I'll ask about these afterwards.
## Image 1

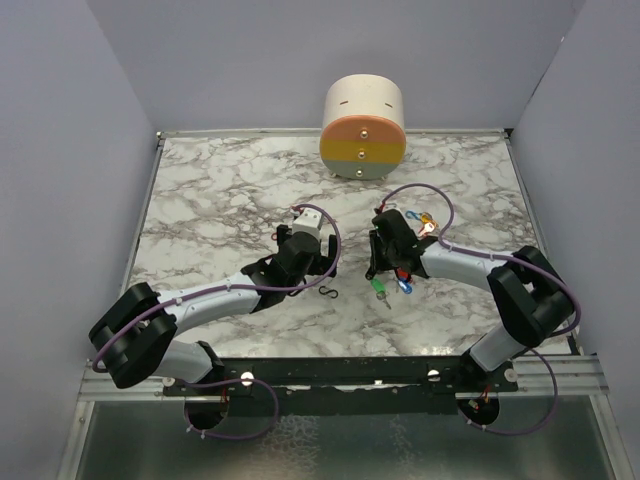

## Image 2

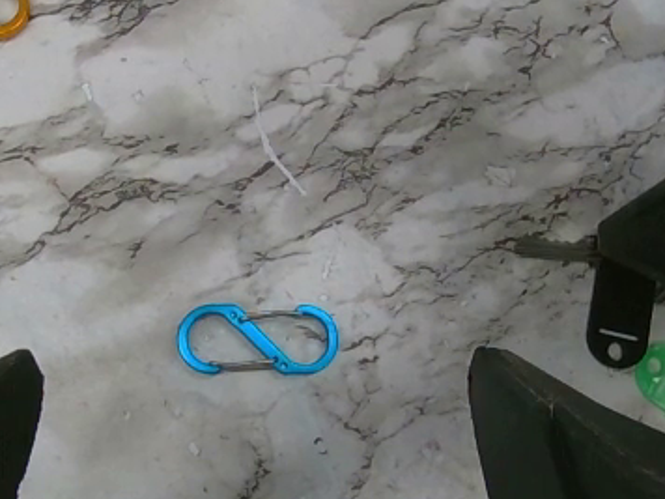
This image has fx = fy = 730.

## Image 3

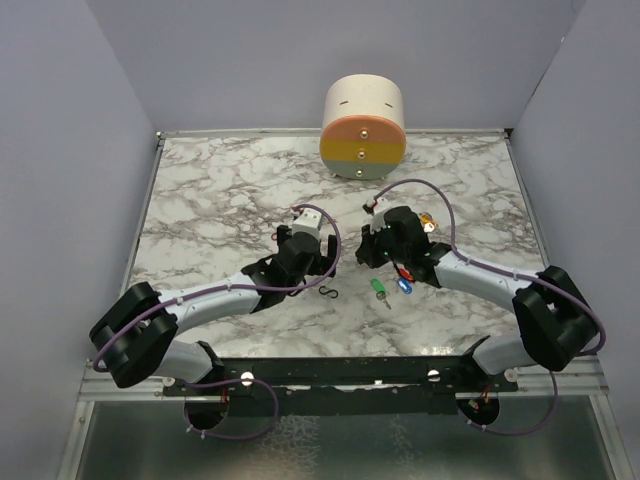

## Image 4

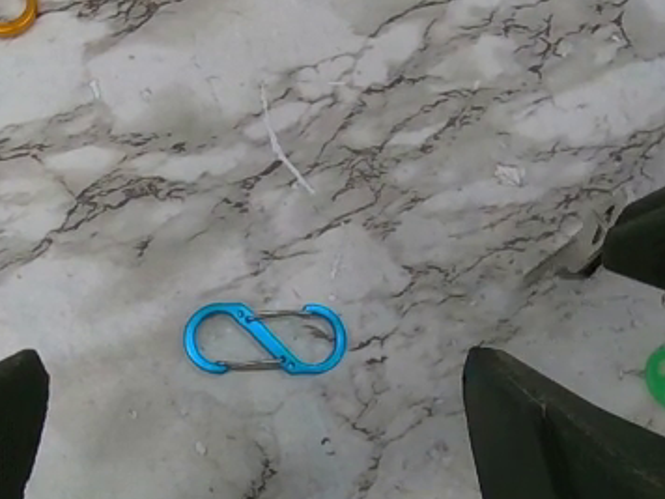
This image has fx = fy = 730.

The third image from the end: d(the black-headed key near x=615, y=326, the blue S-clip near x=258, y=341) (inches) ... 4.9
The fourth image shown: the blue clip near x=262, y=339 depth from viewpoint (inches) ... 9.1
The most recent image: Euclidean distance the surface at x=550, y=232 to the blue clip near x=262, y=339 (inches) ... 4.3
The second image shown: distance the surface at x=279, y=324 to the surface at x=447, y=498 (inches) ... 3.1
